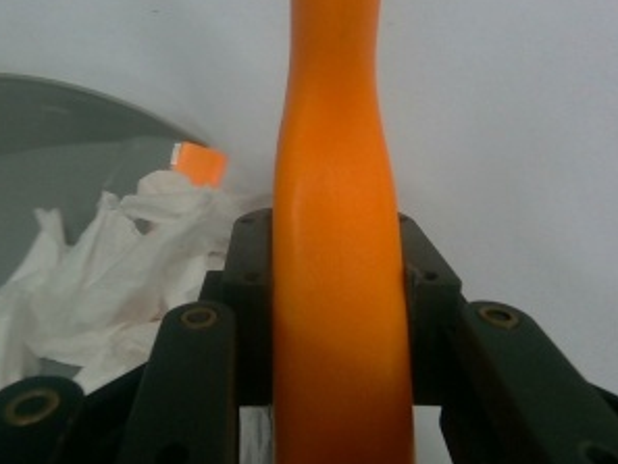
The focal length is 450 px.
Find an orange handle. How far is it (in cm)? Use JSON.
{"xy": [344, 392], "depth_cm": 7.2}
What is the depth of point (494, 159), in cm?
15.3
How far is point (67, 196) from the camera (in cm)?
17.2
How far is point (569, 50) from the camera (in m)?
0.16
